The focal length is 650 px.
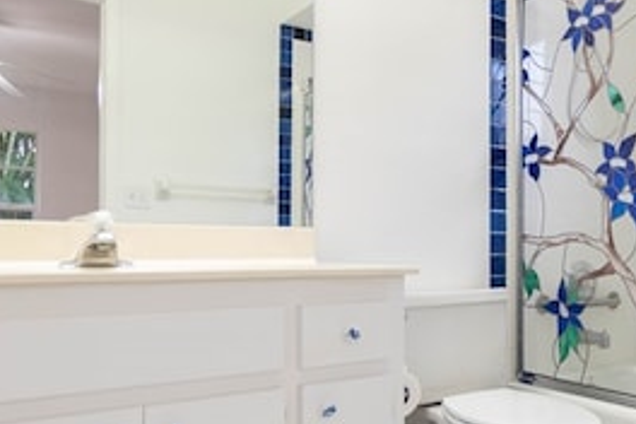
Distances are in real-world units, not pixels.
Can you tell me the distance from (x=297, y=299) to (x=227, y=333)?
0.56 feet

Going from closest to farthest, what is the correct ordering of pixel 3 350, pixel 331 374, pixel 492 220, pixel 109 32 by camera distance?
pixel 3 350, pixel 331 374, pixel 109 32, pixel 492 220

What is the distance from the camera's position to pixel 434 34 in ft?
7.71

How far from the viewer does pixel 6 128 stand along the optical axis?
69.3 inches

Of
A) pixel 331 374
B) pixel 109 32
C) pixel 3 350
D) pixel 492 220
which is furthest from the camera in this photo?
pixel 492 220

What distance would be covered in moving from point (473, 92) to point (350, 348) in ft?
4.14

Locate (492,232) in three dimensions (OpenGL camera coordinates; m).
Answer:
(0.68, -0.08, -2.42)

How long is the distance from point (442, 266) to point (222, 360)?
110 cm

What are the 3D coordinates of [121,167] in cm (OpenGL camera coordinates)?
(-49, 11, -187)

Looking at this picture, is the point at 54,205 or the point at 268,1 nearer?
the point at 54,205

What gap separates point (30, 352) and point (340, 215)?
1.06 meters

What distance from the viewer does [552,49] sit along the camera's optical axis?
2412 mm

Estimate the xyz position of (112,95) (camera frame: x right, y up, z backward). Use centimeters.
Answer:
(-51, 30, -189)

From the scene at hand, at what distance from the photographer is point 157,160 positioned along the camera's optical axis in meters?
1.92

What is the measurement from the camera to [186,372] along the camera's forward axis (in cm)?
139

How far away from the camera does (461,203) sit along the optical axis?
2.36 meters

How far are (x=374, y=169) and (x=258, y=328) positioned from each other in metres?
0.91

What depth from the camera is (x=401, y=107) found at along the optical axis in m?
2.27

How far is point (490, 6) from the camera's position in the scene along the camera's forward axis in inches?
97.1

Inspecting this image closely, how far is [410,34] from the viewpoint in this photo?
2.30 meters

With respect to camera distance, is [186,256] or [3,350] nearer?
[3,350]

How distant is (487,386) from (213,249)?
3.67 feet

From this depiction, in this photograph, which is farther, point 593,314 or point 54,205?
point 593,314
